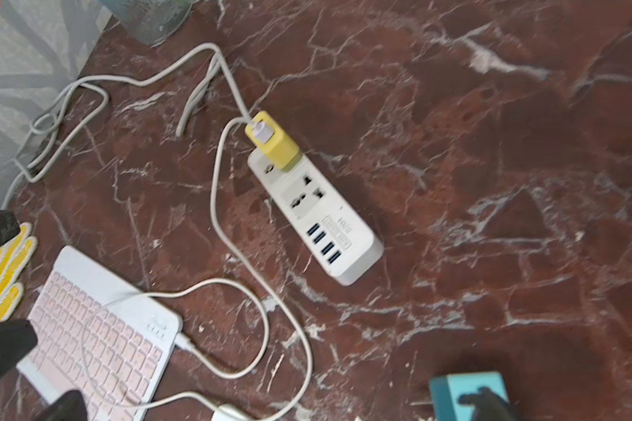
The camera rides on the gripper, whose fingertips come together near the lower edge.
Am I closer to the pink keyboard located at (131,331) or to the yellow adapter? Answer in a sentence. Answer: Closer one's the yellow adapter.
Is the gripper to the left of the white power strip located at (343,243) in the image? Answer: yes
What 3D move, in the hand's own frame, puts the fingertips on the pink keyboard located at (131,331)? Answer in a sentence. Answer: The TCP reaches the pink keyboard located at (131,331) after a tool-frame translation of 16.2 cm to the left, 23.4 cm down and 24.9 cm forward.
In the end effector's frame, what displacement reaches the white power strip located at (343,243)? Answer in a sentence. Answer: Move the gripper 5.4 cm to the right, 9.5 cm down and 20.6 cm forward.
